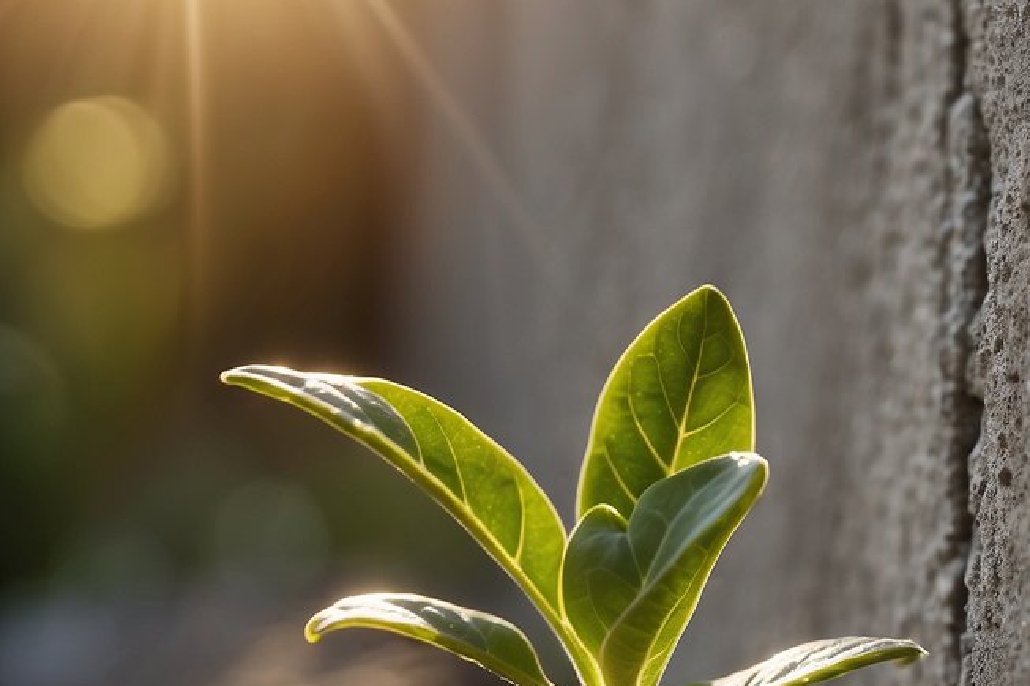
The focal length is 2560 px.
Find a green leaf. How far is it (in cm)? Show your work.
Location: (439, 466)
Edges: (227, 368), (560, 557)
Span in pixels = √((560 − 227)² + (557 − 368)²) = 383 px
Physical span ≈ 4.2 cm
Distance from the camera = focal length × physical span ÷ span in pixels = 2560 × 4.2 ÷ 383 = 28.1 cm
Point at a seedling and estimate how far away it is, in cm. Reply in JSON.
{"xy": [597, 617], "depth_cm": 27.9}
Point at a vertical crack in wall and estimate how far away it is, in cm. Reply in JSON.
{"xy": [964, 543], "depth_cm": 31.9}
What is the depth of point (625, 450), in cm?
29.2
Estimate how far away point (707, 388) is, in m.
0.289
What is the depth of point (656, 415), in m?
0.290
